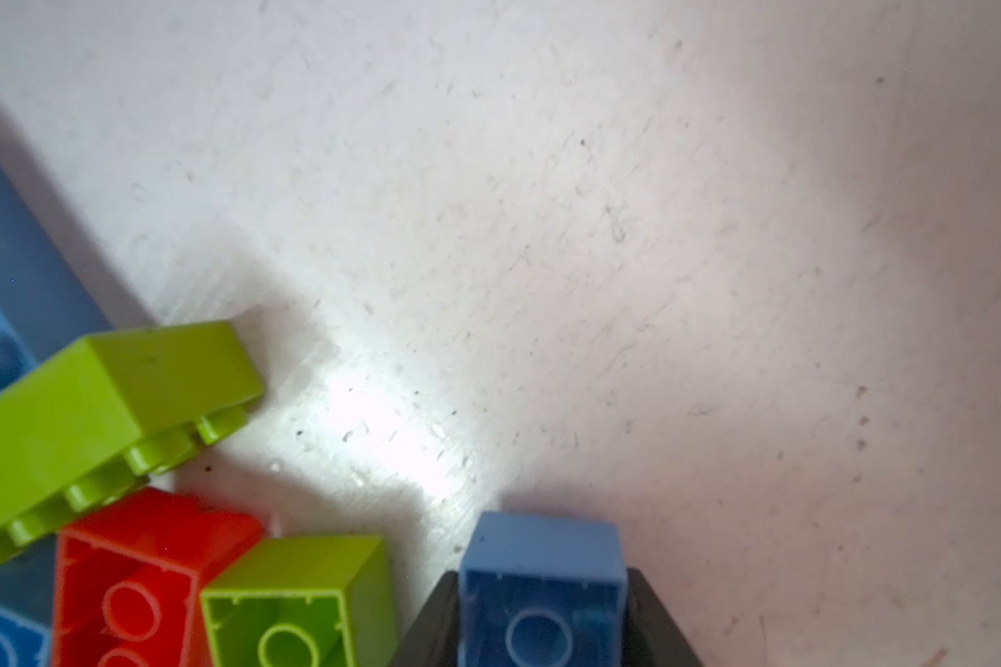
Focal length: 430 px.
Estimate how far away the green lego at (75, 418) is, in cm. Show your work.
True span ≈ 2.8 cm
Endpoints: (45, 363), (118, 498)
Span in pixels = √((118 - 45)² + (498 - 363)²) = 153 px
Depth = focal length × true span / span in pixels = 430 × 2.8 / 153 = 7.9 cm
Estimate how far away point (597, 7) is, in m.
0.088
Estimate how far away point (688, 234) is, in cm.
9.2
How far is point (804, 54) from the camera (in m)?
0.086
